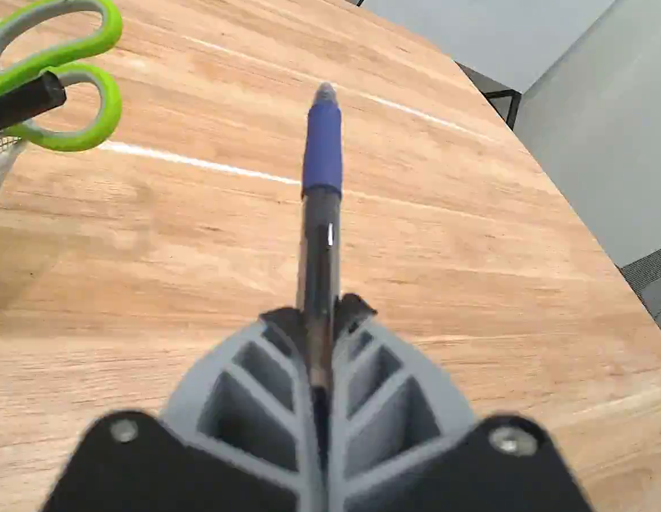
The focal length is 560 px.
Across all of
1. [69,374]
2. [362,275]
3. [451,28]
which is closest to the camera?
[69,374]

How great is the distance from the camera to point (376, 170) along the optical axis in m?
0.647

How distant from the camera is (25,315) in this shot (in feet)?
1.016

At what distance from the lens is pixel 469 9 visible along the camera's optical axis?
231.9cm

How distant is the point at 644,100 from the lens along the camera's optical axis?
8.421ft

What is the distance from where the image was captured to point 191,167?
0.464m

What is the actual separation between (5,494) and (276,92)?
1.587ft

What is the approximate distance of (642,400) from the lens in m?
0.691

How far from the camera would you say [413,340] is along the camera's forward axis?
0.501 m

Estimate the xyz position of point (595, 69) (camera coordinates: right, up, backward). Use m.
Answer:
(1.416, 0.963, -2.768)

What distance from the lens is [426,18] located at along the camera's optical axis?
229.7 centimetres

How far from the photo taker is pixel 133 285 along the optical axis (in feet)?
1.198

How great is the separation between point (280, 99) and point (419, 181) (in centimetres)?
20.5

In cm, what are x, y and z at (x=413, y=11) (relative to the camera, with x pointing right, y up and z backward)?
(36.7, 103.8, -224.9)

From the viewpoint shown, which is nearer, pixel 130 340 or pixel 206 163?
pixel 130 340

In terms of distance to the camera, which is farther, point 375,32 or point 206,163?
point 375,32

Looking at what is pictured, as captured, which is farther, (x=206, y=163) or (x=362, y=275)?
(x=362, y=275)

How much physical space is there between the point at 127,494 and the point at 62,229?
0.331m

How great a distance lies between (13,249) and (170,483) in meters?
0.315

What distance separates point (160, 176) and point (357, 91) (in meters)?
0.391

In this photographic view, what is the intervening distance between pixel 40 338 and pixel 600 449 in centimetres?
53.5

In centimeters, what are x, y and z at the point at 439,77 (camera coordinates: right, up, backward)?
(20.5, 32.5, -98.8)

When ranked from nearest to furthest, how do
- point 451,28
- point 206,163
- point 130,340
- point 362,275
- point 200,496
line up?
point 200,496 < point 130,340 < point 206,163 < point 362,275 < point 451,28
